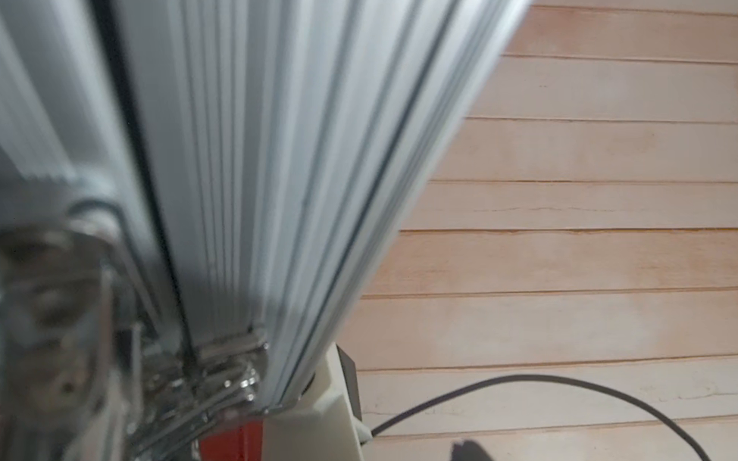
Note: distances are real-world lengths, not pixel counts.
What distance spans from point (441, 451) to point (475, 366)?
0.090m

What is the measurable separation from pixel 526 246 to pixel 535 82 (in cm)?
17.2

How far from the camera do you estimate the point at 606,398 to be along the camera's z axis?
63.2 centimetres

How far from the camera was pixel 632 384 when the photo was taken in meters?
0.642

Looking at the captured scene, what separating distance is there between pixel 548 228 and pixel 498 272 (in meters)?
0.076

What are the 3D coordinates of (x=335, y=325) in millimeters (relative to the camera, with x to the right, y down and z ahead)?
(-8, 18, 109)

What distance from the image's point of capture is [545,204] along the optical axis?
0.606 metres

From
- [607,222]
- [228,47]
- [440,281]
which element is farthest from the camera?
[607,222]

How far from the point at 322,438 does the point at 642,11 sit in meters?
0.621

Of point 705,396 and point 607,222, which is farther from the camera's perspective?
point 705,396

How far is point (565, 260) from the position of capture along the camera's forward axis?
0.615m

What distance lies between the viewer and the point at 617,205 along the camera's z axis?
0.631 metres

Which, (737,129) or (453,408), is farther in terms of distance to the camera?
(737,129)

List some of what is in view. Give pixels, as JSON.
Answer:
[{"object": "ribbed wall", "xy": [245, 67]}, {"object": "metal latch", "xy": [50, 310]}]

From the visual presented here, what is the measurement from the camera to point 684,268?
2.156ft

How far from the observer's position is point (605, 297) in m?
0.630

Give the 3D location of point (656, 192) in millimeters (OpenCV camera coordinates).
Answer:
(322, -45, 643)

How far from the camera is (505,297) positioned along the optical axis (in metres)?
0.596
